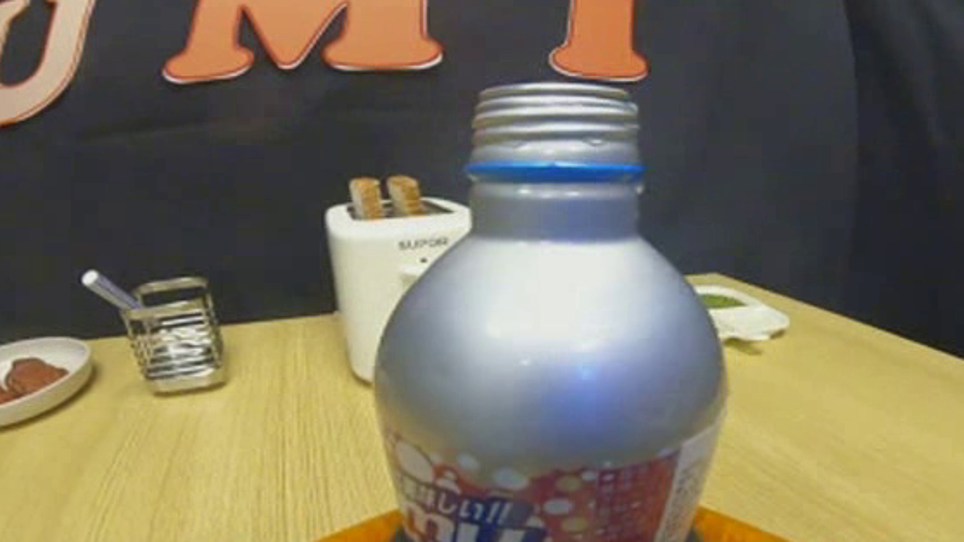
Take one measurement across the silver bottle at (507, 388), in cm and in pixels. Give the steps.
Physical span ≈ 6.0 cm
Edge pixels: (380, 418), (718, 340)
Apparent span = √((718 - 380)² + (418 - 340)²) = 347 px
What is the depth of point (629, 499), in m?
0.089
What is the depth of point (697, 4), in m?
0.604
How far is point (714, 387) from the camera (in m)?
0.094
